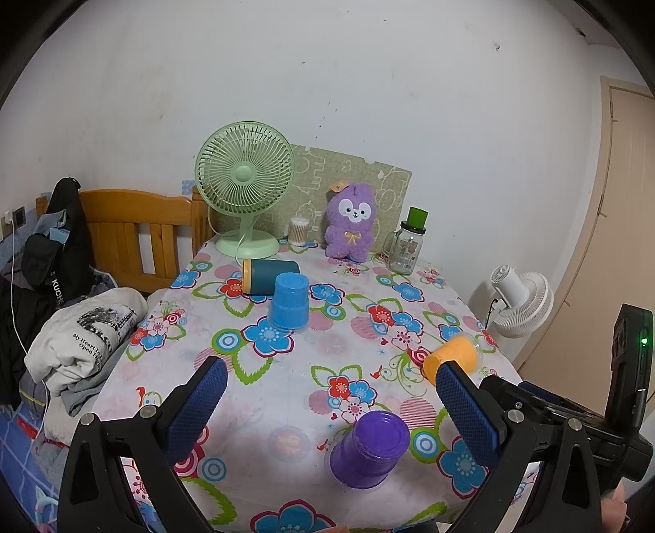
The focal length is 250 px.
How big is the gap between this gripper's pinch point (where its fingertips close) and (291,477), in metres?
0.18

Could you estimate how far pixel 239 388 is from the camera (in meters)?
0.29

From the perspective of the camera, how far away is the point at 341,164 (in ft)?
2.19

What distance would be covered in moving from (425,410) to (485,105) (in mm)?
918

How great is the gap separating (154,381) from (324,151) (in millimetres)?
675

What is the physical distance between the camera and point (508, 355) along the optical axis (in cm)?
117.5

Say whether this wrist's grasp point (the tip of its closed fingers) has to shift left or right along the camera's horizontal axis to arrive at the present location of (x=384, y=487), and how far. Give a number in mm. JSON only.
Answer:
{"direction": "right", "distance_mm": 61}

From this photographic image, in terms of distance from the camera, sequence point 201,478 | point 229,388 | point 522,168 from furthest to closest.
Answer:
point 522,168, point 229,388, point 201,478

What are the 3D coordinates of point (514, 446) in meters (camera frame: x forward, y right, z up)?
(0.048, 0.055, -0.047)

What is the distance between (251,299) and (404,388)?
31.3 cm

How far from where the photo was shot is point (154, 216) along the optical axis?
2.067 feet

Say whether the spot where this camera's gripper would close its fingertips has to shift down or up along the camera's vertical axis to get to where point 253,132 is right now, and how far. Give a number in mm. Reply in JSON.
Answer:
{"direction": "up", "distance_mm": 349}

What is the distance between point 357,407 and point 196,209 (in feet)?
2.17

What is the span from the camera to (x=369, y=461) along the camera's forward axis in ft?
0.58

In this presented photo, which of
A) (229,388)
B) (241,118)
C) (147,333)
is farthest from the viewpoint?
(241,118)

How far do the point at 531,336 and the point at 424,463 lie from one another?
53.99 inches

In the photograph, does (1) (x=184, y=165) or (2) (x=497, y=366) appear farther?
(1) (x=184, y=165)

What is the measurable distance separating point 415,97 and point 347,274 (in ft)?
1.89

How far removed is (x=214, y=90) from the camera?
49.8 cm

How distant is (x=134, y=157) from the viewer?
0.54 metres

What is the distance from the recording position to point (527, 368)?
3.527 feet

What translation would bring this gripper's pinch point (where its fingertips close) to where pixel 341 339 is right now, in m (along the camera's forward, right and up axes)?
(0.284, 0.020, -0.054)

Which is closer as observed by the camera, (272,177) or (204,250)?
(272,177)

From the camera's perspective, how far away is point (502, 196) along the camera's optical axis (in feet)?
2.41

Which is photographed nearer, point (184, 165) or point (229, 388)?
point (229, 388)

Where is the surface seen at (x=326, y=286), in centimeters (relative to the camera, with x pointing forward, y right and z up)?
(55.6, -0.5, -0.1)

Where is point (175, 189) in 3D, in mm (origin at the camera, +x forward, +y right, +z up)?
(629, -476, 299)
